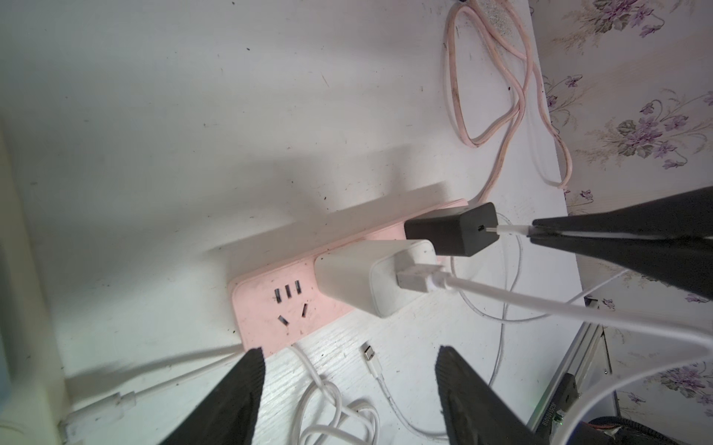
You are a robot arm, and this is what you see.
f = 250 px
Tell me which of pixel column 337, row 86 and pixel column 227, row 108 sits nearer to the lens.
pixel column 227, row 108
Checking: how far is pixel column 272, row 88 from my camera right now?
18.0 cm
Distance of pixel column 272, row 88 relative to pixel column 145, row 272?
13.5 cm
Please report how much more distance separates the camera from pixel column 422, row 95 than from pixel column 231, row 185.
11.0 cm
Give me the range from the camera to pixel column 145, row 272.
13.5 cm
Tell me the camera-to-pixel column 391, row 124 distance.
24.3 cm
